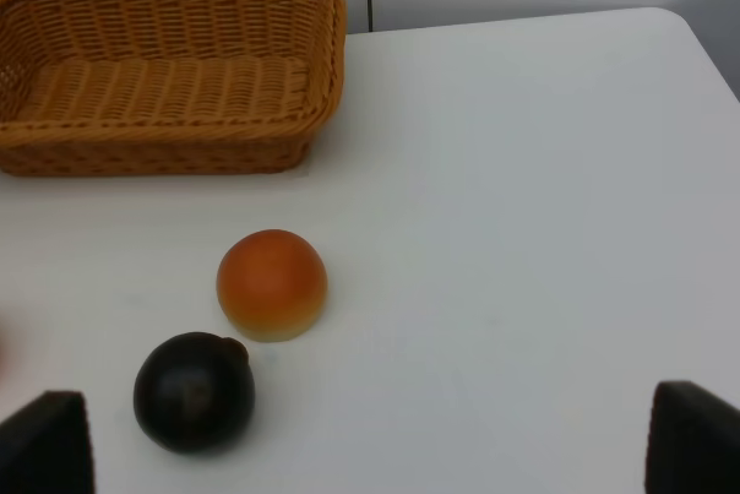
the dark fruit located at (195, 390) forward separation from the gripper tips along the approach axis:
0.21 metres
L/R of the dark fruit located at (195, 390) w.r.t. gripper:
Left
